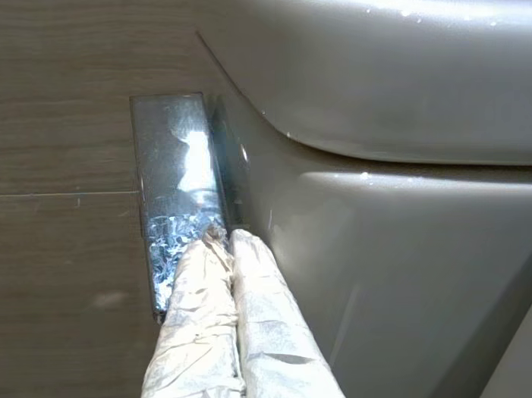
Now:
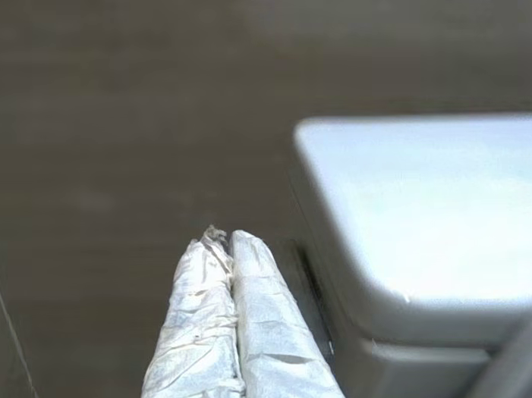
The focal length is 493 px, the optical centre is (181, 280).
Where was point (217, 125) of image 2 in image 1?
[112, 18]
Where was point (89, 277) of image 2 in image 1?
out of view
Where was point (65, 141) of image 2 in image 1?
out of view
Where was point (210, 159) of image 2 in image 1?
[107, 71]
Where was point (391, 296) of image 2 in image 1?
[382, 22]
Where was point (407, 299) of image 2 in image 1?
[419, 22]
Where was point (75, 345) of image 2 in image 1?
out of view
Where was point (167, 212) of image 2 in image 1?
[55, 152]
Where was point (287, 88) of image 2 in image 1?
out of view
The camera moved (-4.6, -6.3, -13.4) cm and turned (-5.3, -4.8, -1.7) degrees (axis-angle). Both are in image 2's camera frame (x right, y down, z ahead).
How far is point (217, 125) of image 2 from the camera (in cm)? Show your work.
In image 1: (112, 18)
Lens distortion: small
Without the rotation = (112, 18) rotated by (5.3, 4.8, 1.7) degrees = (160, -43)
Disparity in y = -43 − 125 = -168 px
Pixels from centre = -43 − 280 = -323 px
Depth = (focal length × move down − pixels from centre × move ahead) / disparity = (493 × (-6.3) − (-323) × (-13.4)) / (-168) = (-3105.9 − 4328.2) / (-168) = -7434.1 / (-168) = 44.3 cm
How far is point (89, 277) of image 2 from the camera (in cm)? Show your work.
In image 1: out of view, so can't triangulate
Depth by eye ≈ 54.9 cm
